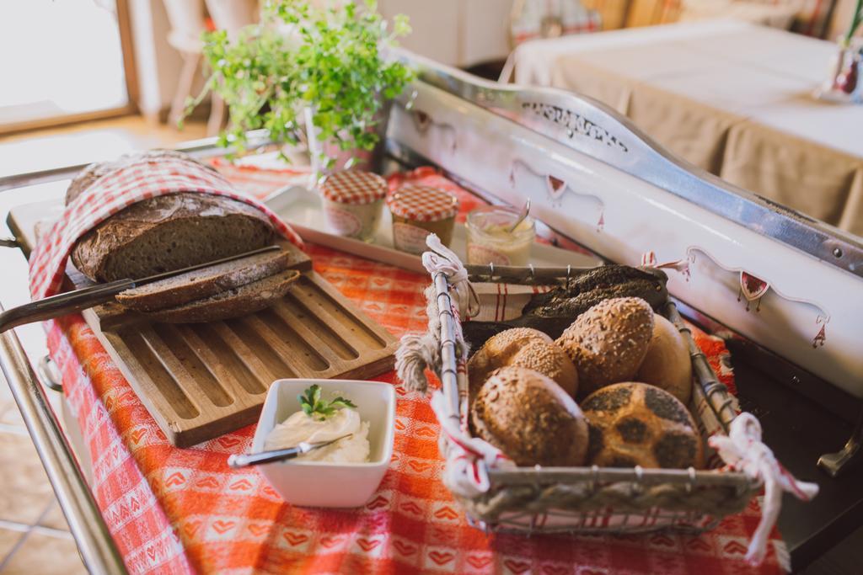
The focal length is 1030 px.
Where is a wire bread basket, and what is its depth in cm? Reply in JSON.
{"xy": [562, 488], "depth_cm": 79.1}
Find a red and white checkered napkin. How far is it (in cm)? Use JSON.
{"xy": [120, 199], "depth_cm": 115.0}
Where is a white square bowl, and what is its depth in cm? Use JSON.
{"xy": [326, 472], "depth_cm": 86.7}
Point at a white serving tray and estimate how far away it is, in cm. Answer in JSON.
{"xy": [383, 248], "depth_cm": 126.4}
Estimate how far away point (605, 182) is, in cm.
119.3
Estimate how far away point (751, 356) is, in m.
1.08
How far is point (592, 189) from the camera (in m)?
1.21
